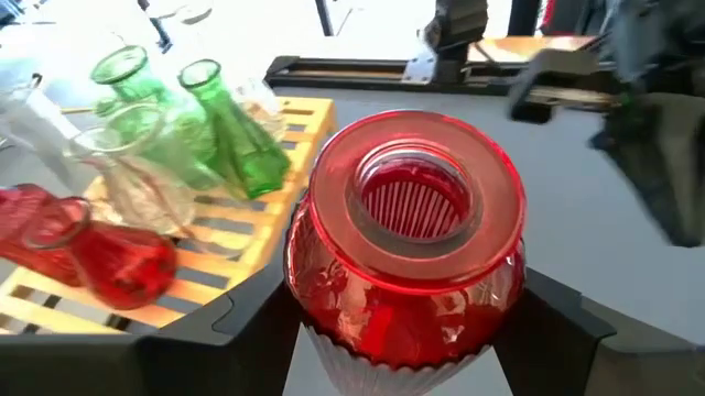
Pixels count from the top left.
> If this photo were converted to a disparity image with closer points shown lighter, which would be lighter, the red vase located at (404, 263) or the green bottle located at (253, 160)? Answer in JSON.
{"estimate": "the red vase"}
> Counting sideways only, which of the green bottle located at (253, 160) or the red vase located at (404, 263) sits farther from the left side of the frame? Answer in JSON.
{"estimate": "the red vase"}
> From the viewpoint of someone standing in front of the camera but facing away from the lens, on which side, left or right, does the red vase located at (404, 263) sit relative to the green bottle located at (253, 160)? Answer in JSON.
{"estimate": "right"}
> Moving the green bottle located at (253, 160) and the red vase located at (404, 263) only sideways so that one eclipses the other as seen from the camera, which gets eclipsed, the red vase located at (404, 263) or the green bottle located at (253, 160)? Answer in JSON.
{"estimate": "the green bottle"}
